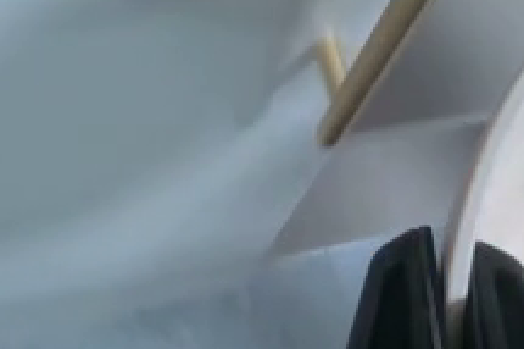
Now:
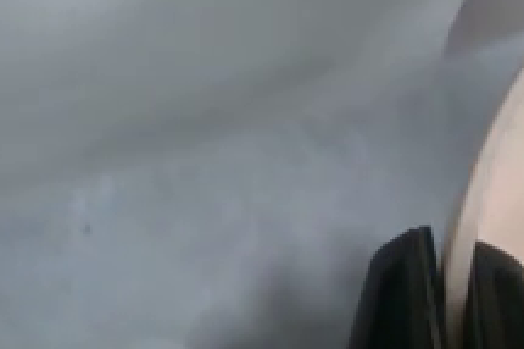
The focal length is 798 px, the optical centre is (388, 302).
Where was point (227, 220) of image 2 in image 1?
out of view
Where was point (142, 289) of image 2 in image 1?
out of view
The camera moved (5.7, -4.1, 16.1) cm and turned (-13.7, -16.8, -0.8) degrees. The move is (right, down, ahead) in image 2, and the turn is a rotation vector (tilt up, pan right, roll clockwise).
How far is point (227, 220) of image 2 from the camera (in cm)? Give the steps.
Match in image 1: out of view, so can't triangulate
Depth ~ 65.3 cm
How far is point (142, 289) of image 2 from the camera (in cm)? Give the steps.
Match in image 1: out of view, so can't triangulate
Depth ~ 65.4 cm
